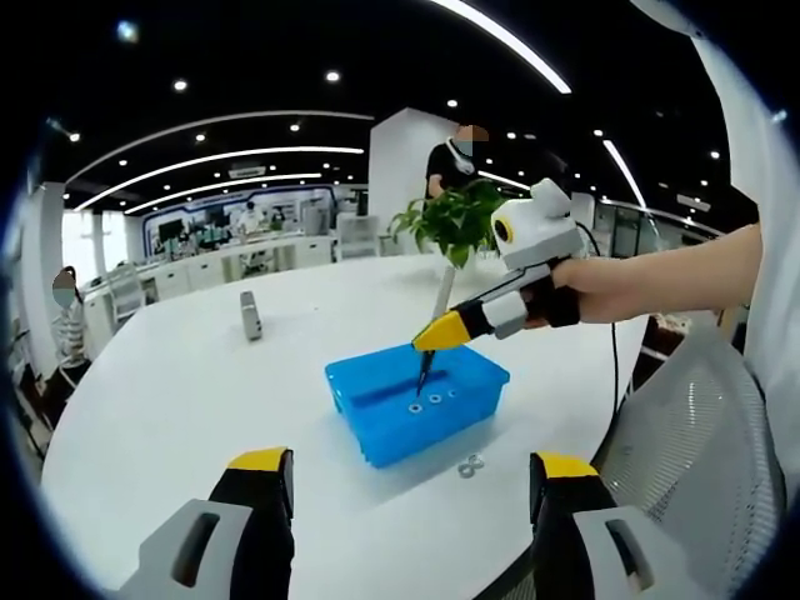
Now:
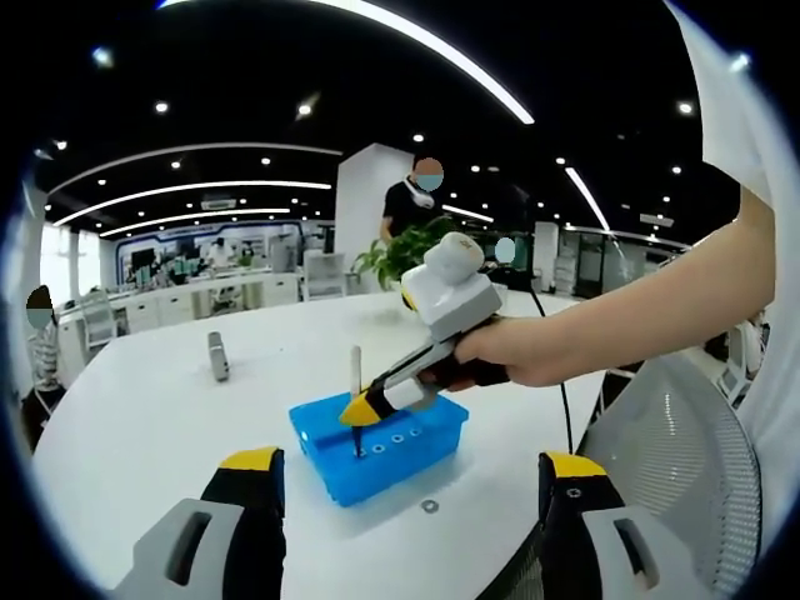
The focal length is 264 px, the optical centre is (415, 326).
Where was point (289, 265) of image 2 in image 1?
[321, 228]
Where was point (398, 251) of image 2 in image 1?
[435, 212]
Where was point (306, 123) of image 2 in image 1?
[335, 89]
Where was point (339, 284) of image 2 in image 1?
[372, 246]
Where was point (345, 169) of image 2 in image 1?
[378, 133]
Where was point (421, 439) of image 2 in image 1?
[460, 400]
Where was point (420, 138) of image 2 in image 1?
[454, 103]
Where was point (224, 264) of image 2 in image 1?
[255, 229]
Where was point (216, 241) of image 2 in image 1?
[247, 208]
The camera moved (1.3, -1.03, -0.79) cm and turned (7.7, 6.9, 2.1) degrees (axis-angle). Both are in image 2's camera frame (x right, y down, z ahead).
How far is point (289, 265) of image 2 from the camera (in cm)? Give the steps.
Match in image 1: (321, 228)
Lens distortion: too large to triangulate
Estimated depth ≈ 308.3 cm
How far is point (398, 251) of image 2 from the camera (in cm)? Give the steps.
Match in image 1: (435, 212)
Lens distortion: too large to triangulate
Estimated depth ≈ 76.4 cm
